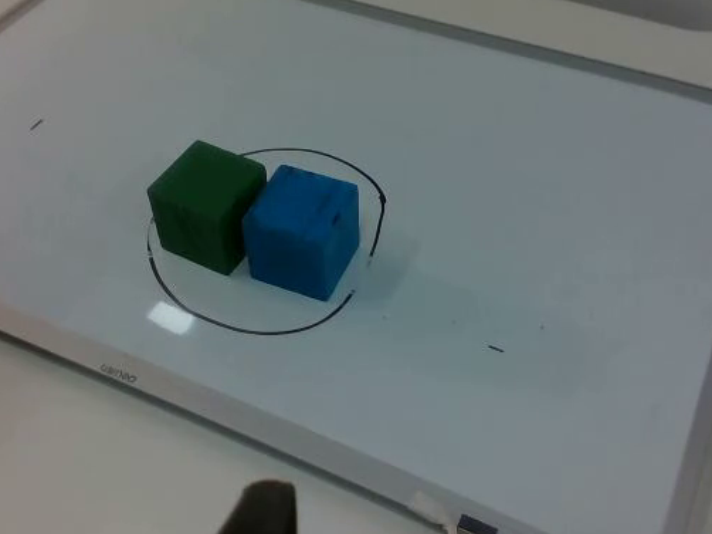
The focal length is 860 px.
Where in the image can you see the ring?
[251, 328]

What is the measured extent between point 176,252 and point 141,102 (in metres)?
0.163

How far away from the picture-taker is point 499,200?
549 millimetres

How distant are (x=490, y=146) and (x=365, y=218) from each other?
10.8 cm

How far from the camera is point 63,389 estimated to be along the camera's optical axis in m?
0.457

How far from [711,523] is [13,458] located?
0.339 metres

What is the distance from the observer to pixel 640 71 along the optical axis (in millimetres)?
643

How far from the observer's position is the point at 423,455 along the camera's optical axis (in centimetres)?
42.4

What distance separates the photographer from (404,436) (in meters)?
0.432

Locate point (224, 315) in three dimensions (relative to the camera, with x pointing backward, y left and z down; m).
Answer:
(-0.485, 0.074, 0.028)

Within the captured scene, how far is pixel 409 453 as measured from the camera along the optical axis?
42.5 cm

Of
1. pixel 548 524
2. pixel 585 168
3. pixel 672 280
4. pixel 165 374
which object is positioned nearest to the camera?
pixel 548 524

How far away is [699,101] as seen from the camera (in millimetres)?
618

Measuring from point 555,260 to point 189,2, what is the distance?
1.257 ft

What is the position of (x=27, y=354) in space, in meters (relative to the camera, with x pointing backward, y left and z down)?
(-0.473, 0.181, 0.048)

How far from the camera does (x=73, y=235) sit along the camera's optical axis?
531 millimetres

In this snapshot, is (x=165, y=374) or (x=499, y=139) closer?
(x=165, y=374)
